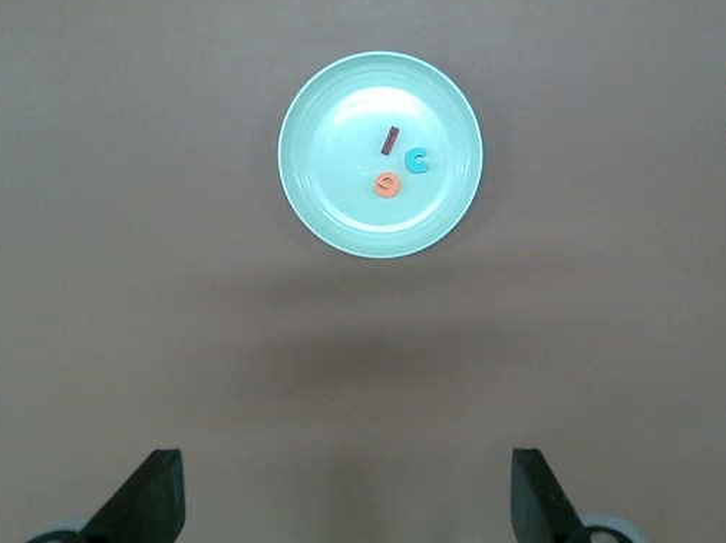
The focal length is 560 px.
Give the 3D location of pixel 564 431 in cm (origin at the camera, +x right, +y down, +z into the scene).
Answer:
(22.6, 18.0, 62.0)

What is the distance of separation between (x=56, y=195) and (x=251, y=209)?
202 mm

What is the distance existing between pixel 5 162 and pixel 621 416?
71.1 centimetres

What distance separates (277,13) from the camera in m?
0.529

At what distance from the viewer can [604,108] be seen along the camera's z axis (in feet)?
1.762

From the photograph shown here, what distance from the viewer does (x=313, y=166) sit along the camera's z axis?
0.554 meters

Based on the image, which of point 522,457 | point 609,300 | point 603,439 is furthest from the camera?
point 603,439

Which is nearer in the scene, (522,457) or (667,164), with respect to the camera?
(522,457)

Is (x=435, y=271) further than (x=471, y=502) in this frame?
No

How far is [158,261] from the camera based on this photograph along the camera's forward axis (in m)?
0.592

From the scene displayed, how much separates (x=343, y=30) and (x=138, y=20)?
0.199m

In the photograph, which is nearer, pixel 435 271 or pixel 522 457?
pixel 522 457

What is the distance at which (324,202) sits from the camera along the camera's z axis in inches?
22.16

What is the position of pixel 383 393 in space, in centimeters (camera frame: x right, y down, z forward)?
(2.3, 13.4, 61.7)

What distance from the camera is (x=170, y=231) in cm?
58.4

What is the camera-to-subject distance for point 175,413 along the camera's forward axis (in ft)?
2.074

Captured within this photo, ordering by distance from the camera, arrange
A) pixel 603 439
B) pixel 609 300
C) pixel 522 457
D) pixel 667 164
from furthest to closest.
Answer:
pixel 603 439, pixel 609 300, pixel 667 164, pixel 522 457

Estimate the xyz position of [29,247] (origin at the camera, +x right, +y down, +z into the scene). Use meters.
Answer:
(-0.350, -0.026, 0.594)

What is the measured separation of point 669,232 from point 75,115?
618 millimetres

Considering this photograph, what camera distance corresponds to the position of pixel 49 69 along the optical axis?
55.0 centimetres

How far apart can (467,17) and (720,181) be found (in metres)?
0.308

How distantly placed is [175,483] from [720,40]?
24.07 inches

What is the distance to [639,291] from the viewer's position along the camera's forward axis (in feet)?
1.900
